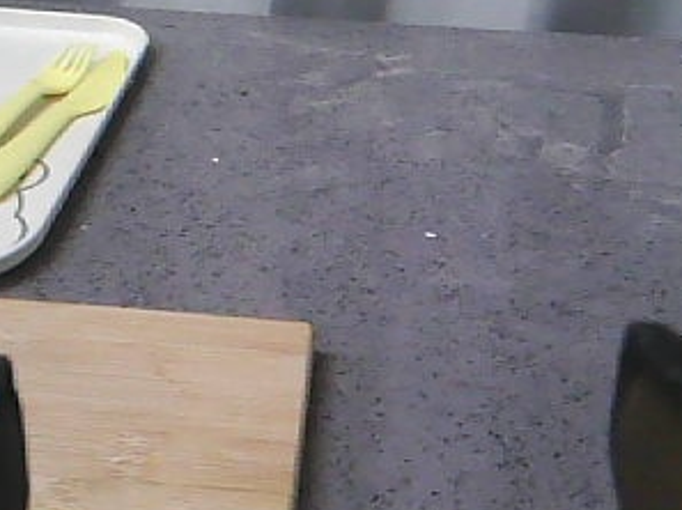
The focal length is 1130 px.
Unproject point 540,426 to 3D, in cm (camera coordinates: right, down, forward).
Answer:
(7.0, 5.9, 41.2)

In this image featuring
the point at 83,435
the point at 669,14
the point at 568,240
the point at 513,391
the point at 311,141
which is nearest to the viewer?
the point at 83,435

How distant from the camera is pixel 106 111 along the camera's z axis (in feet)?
1.863

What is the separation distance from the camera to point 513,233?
51.8cm

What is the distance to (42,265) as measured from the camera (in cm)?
47.5

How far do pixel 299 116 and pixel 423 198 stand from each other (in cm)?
10.3

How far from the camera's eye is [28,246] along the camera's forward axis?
0.468 m

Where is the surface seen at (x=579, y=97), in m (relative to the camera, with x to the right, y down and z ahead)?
(0.136, -0.089, 0.642)

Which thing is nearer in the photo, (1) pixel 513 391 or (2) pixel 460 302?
(1) pixel 513 391

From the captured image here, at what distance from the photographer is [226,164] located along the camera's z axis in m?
0.556

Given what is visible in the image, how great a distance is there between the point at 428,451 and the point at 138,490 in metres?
0.101

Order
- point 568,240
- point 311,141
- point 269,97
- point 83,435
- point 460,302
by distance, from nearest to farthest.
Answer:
point 83,435, point 460,302, point 568,240, point 311,141, point 269,97

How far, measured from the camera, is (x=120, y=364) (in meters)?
0.399

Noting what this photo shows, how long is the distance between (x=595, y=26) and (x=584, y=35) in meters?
0.030

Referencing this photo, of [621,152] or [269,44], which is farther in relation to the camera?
[269,44]

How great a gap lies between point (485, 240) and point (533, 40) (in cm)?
24.4

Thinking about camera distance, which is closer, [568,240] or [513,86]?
[568,240]

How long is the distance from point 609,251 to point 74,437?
254 mm

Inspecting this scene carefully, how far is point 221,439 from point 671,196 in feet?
0.923

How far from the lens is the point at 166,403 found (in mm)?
384

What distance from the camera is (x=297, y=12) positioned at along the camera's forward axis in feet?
2.440

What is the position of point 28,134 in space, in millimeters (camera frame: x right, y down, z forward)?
(-154, -59, 552)

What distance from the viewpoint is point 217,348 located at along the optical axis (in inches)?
16.11
